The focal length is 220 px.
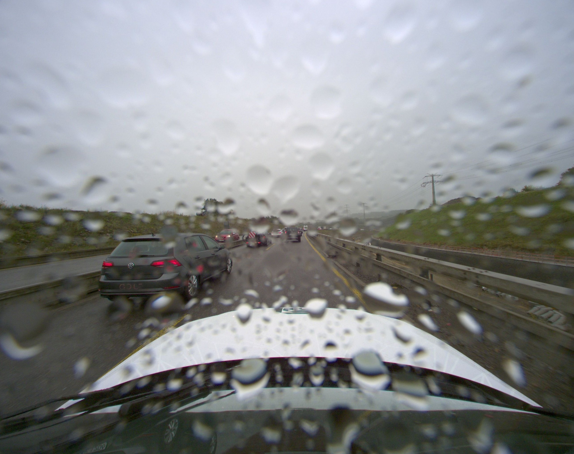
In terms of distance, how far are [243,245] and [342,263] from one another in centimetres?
1329

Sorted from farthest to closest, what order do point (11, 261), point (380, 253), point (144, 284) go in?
point (11, 261), point (380, 253), point (144, 284)

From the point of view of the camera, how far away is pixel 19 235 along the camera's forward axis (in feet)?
54.9

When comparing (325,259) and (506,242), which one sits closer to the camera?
(325,259)

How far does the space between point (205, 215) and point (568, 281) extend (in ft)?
244

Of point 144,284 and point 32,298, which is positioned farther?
point 32,298

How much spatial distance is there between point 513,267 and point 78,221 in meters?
66.5

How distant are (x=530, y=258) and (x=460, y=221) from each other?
4406cm

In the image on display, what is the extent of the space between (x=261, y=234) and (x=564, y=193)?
257 ft

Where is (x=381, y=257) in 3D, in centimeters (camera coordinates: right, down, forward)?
(251, 80, 570)

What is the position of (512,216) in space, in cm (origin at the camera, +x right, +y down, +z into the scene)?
(5851, -280, 5496)

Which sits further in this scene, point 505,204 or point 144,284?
point 505,204

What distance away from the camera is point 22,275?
790 centimetres

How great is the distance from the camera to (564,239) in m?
37.1

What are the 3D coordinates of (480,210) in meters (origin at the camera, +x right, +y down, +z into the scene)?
(70.11, -6.07, 76.98)

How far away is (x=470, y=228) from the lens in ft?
215

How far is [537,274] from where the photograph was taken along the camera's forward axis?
35295mm

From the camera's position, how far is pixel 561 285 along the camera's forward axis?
31842 millimetres

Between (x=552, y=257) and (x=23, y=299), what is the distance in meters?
60.2

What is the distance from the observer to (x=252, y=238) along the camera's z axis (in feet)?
55.4

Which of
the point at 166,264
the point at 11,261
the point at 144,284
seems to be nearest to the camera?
the point at 144,284

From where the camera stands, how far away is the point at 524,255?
41.7m

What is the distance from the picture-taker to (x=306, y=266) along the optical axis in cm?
839
